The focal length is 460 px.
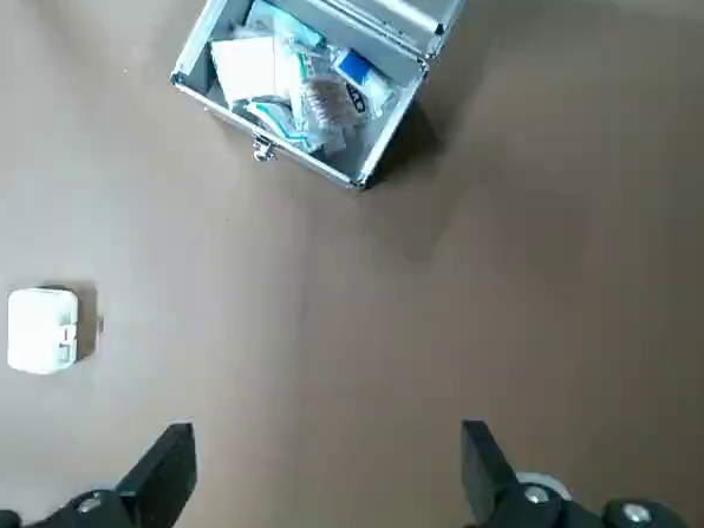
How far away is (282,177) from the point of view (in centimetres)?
63.2

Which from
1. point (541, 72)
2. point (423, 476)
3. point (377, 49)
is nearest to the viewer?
point (377, 49)

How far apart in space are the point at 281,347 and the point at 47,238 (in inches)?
14.23

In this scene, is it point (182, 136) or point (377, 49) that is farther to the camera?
point (182, 136)

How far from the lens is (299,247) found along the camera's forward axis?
639mm

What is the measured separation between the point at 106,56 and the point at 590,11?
0.657 meters

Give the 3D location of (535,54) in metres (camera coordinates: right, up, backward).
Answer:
(0.250, 0.285, -0.617)

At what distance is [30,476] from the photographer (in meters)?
0.667

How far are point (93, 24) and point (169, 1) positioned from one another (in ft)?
0.350

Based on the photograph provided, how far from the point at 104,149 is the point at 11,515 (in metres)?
0.634

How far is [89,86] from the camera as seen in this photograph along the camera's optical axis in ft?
2.043

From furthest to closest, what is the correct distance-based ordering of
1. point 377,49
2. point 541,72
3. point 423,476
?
point 423,476 → point 541,72 → point 377,49

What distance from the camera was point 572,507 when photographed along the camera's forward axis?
0.313 feet

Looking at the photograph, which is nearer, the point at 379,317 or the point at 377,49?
the point at 377,49

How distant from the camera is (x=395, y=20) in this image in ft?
1.623

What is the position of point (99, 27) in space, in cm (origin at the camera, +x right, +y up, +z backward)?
(-34.0, 31.8, -61.7)

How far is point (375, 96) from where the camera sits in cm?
60.3

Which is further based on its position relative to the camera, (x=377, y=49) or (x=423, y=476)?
(x=423, y=476)

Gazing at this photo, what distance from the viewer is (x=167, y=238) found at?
2.097ft

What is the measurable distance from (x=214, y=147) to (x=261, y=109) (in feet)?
0.430

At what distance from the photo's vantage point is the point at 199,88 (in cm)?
56.0

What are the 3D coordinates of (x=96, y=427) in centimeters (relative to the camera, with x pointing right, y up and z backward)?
(-37.1, -23.7, -66.1)

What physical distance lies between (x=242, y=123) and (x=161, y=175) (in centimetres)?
18.3
